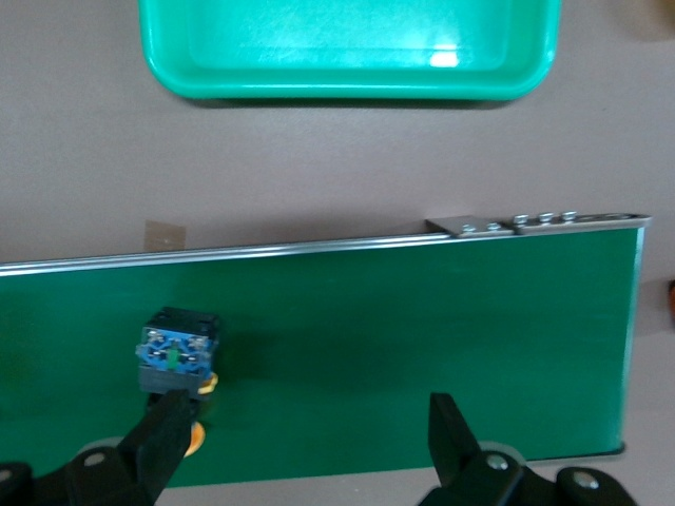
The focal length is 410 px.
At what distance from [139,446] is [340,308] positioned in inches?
5.32

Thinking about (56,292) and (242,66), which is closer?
(56,292)

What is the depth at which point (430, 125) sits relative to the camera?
28.1cm

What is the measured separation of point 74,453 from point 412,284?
0.233 metres

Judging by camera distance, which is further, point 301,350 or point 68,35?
point 68,35

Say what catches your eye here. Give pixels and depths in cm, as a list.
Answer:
- yellow-capped button (176, 353): 21.2 cm

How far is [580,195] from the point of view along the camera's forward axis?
294 millimetres

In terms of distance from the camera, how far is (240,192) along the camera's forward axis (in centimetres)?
28.8

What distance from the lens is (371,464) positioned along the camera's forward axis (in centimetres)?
25.6

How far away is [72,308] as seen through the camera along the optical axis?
0.231 m

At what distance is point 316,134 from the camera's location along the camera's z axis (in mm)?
281

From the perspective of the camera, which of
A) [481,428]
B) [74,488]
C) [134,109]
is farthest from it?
[134,109]

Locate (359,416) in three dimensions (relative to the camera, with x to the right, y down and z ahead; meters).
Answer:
(0.011, 0.099, 0.249)

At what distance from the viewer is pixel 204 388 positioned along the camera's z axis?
0.218 metres

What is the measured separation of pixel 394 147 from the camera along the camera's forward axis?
0.283m

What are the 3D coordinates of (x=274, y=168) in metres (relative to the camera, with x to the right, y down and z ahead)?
(-0.046, -0.061, 0.285)

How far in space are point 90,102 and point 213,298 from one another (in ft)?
0.544

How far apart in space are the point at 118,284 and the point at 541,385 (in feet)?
0.849
